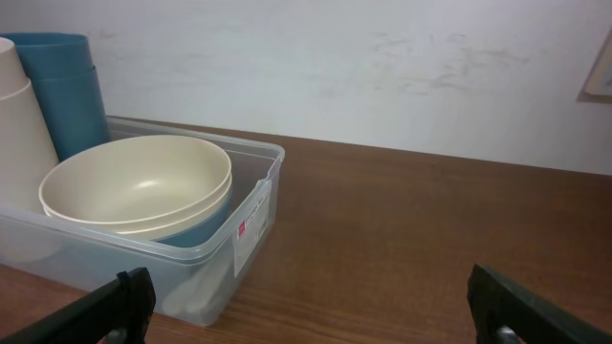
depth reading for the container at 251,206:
27 cm
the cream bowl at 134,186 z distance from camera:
37 cm
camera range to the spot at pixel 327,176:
51 cm
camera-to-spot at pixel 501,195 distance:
48 cm
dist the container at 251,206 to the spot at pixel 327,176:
26 cm
